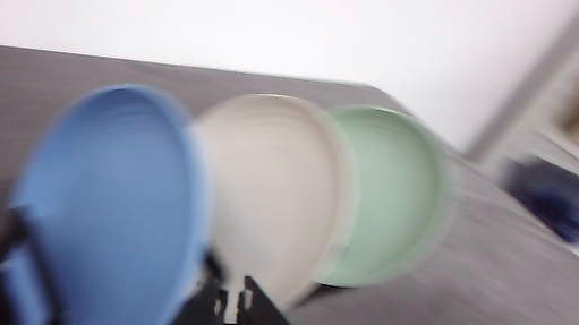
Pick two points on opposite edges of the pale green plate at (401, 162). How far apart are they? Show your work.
Actual span ≈ 18.4 cm
Opposite edges: (380, 280), (394, 111)
Span in pixels = √((394 - 380)² + (280 - 111)²) = 170 px
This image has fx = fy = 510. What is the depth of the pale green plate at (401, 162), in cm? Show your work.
Depth = focal length × actual span / span in pixels = 510 × 18.4 / 170 = 55.2 cm
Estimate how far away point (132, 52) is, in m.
0.814
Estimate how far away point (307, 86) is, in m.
1.059
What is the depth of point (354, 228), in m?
0.556
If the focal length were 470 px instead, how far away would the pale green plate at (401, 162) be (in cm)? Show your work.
Depth = focal length × actual span / span in pixels = 470 × 18.4 / 170 = 50.9 cm
